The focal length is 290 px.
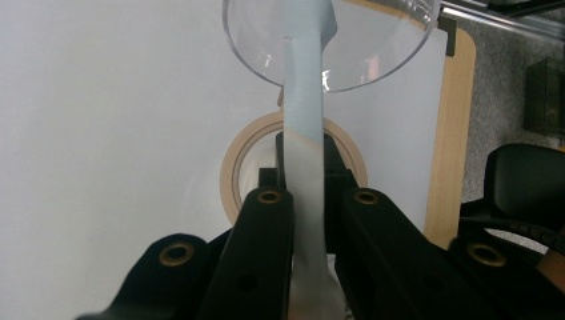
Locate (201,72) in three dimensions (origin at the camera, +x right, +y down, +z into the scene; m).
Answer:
(-0.070, -0.077, 0.256)

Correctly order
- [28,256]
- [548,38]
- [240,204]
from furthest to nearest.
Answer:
[548,38]
[28,256]
[240,204]

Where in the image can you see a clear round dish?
[372, 60]

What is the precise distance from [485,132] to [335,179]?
121.5 cm

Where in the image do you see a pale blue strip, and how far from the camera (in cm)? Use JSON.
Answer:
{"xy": [305, 134], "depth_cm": 8.8}

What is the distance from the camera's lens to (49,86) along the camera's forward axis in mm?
238

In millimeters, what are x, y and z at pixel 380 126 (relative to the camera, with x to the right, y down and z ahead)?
(93, -31, 270)

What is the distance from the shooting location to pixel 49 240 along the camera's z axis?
0.712 feet

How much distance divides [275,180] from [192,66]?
19.9cm

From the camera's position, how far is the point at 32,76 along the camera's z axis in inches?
9.35

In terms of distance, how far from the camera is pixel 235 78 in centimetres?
25.9

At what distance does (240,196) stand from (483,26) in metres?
1.419

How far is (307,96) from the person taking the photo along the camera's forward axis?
0.089 m

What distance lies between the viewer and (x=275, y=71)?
138 millimetres

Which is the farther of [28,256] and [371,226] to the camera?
[28,256]

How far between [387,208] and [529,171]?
14.05 inches

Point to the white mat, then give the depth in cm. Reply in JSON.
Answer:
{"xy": [113, 134], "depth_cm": 23.7}

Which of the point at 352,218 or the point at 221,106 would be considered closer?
the point at 352,218

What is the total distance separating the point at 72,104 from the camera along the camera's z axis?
0.237 m

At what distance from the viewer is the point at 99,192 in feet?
0.746
